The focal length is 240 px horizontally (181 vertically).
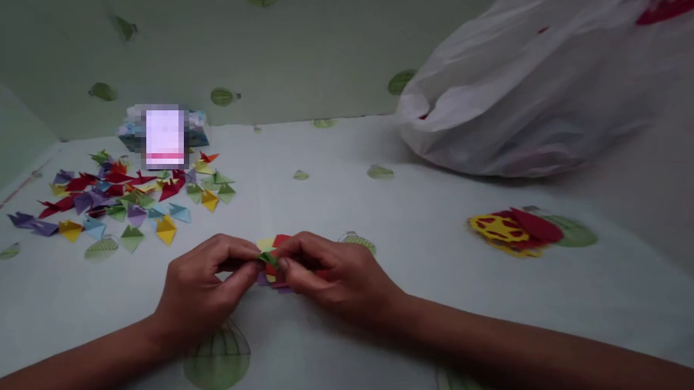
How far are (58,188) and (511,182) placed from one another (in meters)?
0.76

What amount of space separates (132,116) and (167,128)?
0.08 metres

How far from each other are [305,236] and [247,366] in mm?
171

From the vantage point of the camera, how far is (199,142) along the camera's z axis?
442mm

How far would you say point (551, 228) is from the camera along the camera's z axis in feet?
1.35

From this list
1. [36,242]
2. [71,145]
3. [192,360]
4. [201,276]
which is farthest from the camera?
[71,145]

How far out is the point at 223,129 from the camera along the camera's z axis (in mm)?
515

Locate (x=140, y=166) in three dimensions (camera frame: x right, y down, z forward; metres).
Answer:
(-0.398, -0.082, 0.375)

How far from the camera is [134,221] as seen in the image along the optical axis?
0.891 ft

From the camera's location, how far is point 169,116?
421 mm

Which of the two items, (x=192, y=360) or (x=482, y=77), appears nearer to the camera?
(x=192, y=360)

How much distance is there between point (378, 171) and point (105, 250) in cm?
46.2

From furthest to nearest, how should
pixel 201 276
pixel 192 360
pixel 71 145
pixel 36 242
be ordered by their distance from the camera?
pixel 71 145 → pixel 36 242 → pixel 192 360 → pixel 201 276

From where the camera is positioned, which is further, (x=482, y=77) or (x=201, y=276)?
(x=482, y=77)

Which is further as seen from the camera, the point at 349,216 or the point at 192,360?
the point at 349,216

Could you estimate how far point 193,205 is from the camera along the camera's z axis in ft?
1.05

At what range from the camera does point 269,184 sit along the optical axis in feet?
1.30

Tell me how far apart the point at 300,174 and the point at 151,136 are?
33.6 cm

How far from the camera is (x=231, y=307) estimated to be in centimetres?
16.7

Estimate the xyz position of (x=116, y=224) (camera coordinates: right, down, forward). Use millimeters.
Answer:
(-332, 57, 262)

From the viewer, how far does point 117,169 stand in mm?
335

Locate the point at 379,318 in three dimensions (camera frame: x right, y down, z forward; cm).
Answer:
(2.2, 11.9, 18.8)

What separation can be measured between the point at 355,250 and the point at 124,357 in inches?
8.11
